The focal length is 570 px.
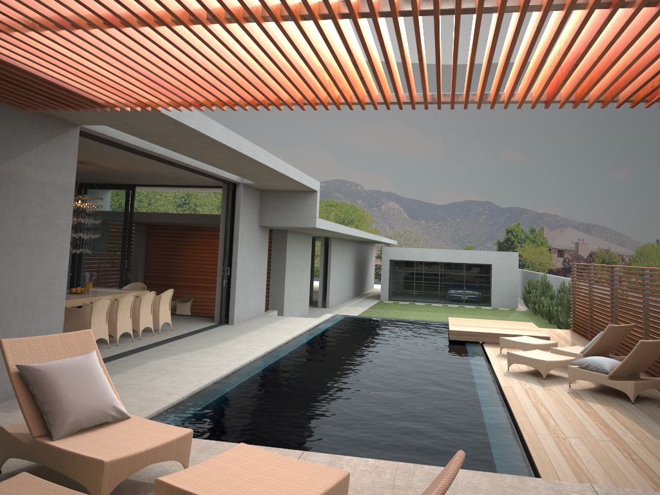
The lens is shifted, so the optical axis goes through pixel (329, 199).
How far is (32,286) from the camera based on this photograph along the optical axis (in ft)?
21.7

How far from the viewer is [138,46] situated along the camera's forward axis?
12.6 ft

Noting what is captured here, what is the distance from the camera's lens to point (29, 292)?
258 inches

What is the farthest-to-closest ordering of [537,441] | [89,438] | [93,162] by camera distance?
[93,162] → [537,441] → [89,438]

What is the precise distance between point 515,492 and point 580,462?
1.85 m

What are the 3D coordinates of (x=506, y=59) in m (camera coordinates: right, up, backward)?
(1.14, 0.91, -3.68)

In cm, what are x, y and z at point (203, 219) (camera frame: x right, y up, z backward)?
(-332, -52, -1492)

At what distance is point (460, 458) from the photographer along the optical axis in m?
1.92

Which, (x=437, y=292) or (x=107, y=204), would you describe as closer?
(x=107, y=204)

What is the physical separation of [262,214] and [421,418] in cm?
901

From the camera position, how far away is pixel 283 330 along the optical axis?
12439 mm

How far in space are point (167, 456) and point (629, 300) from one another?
9.25 meters

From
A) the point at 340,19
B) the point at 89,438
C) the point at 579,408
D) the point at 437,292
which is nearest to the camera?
the point at 340,19

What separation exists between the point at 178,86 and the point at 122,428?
262cm

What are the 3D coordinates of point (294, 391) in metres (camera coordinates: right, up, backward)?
(-0.45, -2.44, -7.24)

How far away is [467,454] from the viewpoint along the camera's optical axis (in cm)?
523

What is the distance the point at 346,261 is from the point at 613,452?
2255 centimetres

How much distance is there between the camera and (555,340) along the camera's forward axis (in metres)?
12.7

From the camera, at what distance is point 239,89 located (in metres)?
4.82

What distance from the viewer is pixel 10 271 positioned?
6.26 metres

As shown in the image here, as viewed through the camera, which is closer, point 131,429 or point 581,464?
point 131,429

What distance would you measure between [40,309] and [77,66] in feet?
12.1

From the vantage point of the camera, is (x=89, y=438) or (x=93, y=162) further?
(x=93, y=162)
